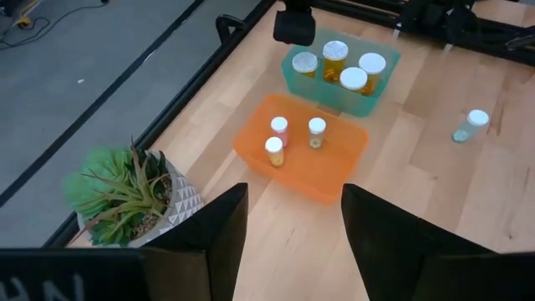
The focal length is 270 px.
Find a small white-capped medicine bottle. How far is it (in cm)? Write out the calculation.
Location: (476, 121)
Edge pixels: (454, 141), (484, 111)
Size in the image = sqrt((484 - 454)^2 + (141 - 111)^2) = 42 px
True size: about 6.5 cm
Distance from the camera = focal length * true size / size in the image = 270 * 6.5 / 42 = 41.8 cm
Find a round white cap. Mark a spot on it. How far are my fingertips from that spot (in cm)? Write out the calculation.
Where the fingertips would meet: pixel (294, 200), depth: about 11.0 cm
Round white cap: pixel (335, 48), depth: about 49.6 cm
Ahead = object depth - fingertip depth = 49.6 - 11.0 = 38.6 cm
Right of the fingertips: about 11.1 cm
Down from the fingertips: about -21.1 cm
Straight-line distance = sqrt(ahead^2 + right^2 + down^2) = sqrt(38.6^2 + 11.1^2 + (-21.1)^2) = 45.4 cm
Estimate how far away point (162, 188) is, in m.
0.338
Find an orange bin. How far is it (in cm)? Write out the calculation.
Location: (314, 171)
Edge pixels: (249, 118), (352, 171)
Size in the image = sqrt((352 - 249)^2 + (171 - 118)^2) = 116 px
True size: about 19.5 cm
Distance from the camera = focal length * true size / size in the image = 270 * 19.5 / 116 = 45.4 cm
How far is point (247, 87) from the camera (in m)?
0.569
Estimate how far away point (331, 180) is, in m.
0.454
